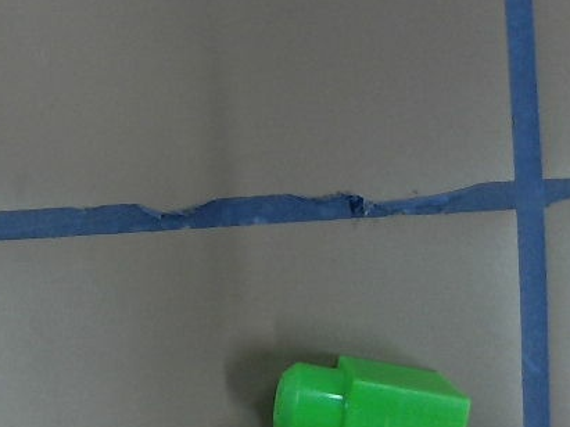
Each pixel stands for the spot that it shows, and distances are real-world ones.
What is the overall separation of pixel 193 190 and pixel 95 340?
0.208 ft

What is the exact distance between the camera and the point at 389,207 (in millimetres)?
231

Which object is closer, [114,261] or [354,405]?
[354,405]

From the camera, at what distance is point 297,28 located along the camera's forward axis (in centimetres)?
22.6

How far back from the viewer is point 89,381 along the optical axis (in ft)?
0.737

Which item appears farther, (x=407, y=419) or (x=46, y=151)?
(x=46, y=151)

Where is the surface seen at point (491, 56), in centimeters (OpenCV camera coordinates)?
(7.2, -5.5, 23.2)

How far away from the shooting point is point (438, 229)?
23.3 centimetres

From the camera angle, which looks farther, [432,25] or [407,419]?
[432,25]

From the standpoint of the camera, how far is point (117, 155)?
0.729 ft

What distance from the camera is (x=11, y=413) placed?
223 mm

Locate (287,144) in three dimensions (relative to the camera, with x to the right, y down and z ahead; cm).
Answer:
(0.1, -2.4, 22.7)

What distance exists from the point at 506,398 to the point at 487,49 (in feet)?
0.412

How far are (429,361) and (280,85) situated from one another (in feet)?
0.368

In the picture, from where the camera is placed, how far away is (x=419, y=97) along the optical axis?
230 millimetres

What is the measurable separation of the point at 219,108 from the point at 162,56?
2.7 centimetres

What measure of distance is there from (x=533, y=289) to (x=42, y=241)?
0.576 ft

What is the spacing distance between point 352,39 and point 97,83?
0.090m

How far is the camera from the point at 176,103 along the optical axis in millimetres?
223

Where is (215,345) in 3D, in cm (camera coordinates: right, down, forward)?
(-2.5, 4.7, 22.8)

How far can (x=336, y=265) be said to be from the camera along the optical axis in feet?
0.756
